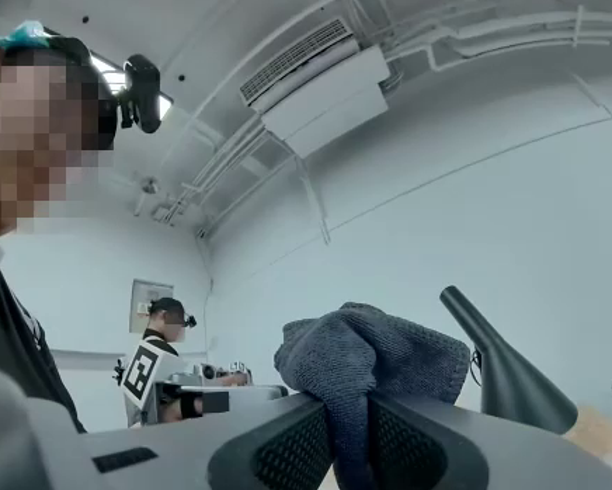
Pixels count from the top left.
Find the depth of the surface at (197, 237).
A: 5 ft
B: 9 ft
B
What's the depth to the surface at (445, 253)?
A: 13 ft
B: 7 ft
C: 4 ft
C
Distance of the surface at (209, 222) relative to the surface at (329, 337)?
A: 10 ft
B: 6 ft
A
